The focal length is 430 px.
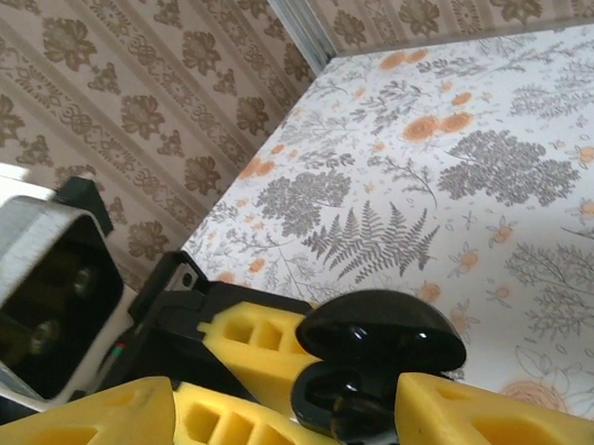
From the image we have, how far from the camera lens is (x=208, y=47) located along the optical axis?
0.696 metres

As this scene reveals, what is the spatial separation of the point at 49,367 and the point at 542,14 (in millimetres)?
621

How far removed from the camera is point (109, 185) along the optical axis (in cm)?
64.2

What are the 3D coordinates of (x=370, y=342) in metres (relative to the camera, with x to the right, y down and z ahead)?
(0.019, 0.030, 0.109)

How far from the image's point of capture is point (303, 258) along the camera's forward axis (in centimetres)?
48.5

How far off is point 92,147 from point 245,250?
0.281 meters

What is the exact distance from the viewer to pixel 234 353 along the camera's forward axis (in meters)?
0.132

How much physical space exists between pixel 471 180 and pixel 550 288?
137 millimetres

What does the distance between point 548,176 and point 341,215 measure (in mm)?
207

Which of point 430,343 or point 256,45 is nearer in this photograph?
point 430,343

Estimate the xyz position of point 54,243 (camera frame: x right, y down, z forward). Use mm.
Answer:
(-66, 6, 114)

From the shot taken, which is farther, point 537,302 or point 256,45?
point 256,45

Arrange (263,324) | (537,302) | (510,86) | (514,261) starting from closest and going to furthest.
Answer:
(263,324), (537,302), (514,261), (510,86)

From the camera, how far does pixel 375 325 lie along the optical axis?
10.8cm

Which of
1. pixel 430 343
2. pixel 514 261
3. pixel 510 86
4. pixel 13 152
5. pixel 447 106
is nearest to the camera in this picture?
pixel 430 343

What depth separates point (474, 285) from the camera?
0.352 m

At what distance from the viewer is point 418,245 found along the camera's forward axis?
16.12 inches

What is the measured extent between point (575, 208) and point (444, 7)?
1.262ft

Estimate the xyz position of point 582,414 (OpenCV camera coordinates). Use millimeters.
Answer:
(172, 116, 262)

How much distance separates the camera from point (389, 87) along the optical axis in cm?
60.2

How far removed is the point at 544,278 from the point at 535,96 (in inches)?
8.38

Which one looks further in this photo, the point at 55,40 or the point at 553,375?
the point at 55,40

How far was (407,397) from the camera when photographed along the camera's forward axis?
0.086 meters
